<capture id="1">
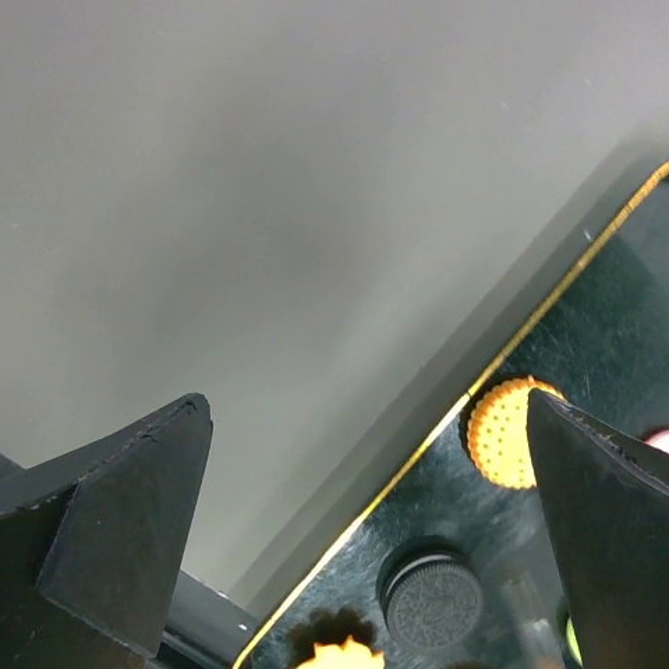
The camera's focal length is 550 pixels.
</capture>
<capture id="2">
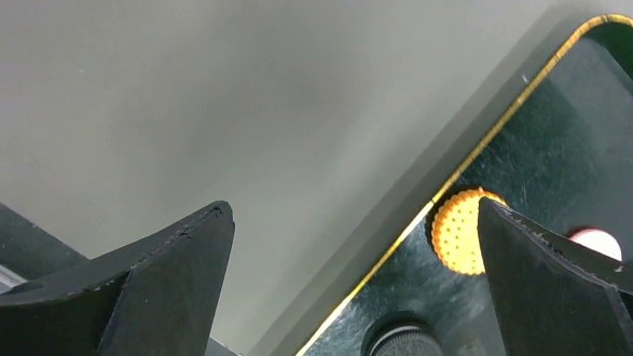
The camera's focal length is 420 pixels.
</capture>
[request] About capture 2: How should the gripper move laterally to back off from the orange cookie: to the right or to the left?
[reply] left
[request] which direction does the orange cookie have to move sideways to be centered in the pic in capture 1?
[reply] left
